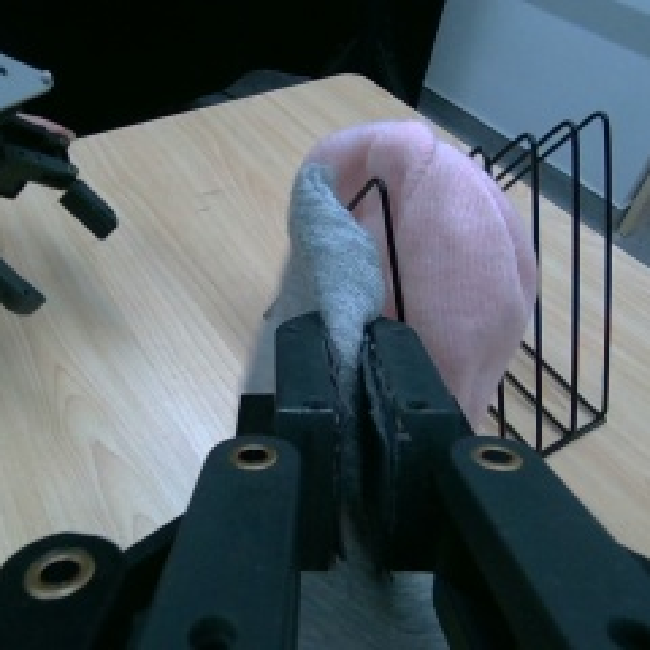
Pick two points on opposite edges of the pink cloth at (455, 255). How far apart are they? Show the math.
Actual size: about 12.6 cm
Opposite edges: (374, 123), (515, 352)
Apparent size = sqrt((515 - 374)^2 + (352 - 123)^2) = 269 px
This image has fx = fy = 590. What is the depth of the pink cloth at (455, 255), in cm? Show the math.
Distance from the camera = focal length * actual size / apparent size = 590 * 12.6 / 269 = 27.6 cm
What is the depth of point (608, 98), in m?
1.391
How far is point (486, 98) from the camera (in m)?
1.685
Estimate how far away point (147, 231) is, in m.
0.508
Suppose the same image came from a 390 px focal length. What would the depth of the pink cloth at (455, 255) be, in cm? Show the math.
Distance from the camera = focal length * actual size / apparent size = 390 * 12.6 / 269 = 18.3 cm
